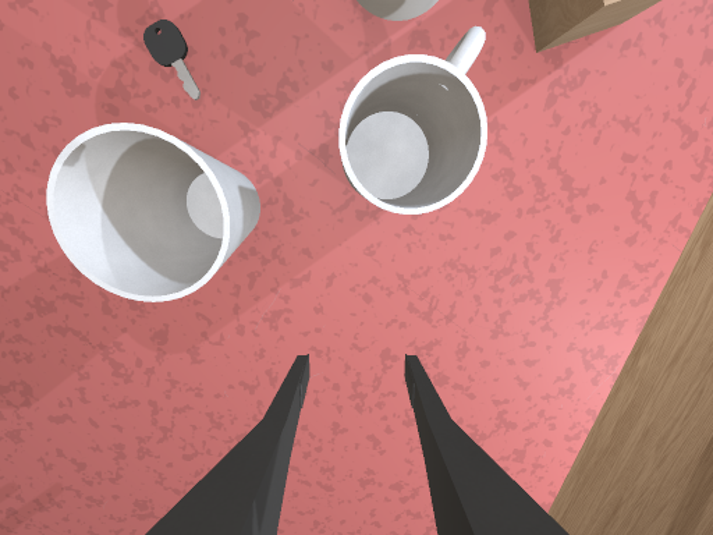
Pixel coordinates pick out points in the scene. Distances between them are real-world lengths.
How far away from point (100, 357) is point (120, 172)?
0.627ft

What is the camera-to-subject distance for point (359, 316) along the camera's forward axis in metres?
0.273

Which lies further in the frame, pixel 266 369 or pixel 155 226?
pixel 266 369

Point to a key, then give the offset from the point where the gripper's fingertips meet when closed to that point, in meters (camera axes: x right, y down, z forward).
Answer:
[170, 52], offset (-0.127, -0.182, 0.099)

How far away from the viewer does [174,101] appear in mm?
226

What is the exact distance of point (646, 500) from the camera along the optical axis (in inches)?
46.03

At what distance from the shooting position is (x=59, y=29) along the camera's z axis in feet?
0.699

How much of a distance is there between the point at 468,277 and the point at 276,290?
0.532 ft

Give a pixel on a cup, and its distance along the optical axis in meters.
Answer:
[146,211], 0.201 meters

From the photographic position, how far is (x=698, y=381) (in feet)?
3.422

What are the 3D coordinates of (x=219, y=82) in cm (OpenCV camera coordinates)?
(-9.7, -13.1, 22.4)

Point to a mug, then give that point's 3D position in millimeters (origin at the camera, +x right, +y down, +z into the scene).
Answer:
(415, 130), at (44, -101, 232)

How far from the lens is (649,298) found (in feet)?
0.910

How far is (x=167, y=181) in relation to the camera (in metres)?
0.211

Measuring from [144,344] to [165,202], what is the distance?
5.32 inches

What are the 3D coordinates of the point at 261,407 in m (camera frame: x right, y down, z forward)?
(-0.088, 0.130, 0.293)

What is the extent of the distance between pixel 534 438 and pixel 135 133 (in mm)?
395

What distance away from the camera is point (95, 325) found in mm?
267

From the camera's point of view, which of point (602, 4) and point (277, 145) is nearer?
point (602, 4)

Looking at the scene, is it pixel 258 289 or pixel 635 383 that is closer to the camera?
pixel 258 289
